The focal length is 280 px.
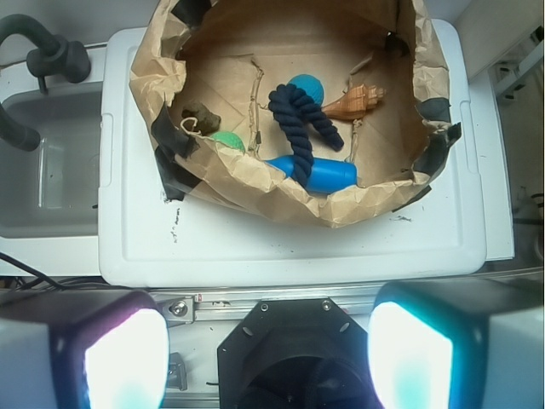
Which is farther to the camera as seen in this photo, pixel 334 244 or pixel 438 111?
pixel 334 244

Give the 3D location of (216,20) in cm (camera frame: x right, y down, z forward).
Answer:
(-4.2, -18.8, 27.0)

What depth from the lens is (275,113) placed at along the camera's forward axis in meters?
0.241

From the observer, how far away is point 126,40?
309mm

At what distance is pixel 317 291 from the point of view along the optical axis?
28.7cm

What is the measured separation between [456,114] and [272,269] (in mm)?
267

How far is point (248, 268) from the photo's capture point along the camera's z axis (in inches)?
11.26

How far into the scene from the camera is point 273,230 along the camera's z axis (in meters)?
0.288

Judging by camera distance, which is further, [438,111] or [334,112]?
[334,112]

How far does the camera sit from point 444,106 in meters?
0.191

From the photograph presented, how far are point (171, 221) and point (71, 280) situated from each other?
13.9 centimetres

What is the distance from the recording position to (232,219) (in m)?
0.290

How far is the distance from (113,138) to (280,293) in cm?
24.5

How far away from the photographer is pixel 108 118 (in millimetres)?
304

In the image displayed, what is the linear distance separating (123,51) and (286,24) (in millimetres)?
187

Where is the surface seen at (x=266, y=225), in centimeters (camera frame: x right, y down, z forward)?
(0.7, 1.7, 28.8)

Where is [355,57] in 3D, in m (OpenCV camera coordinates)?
(0.103, -0.161, 0.291)

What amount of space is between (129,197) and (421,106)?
28.2 cm

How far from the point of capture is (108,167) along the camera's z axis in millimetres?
300

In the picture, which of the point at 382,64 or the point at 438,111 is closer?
the point at 438,111

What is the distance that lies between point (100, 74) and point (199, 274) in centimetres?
26.0
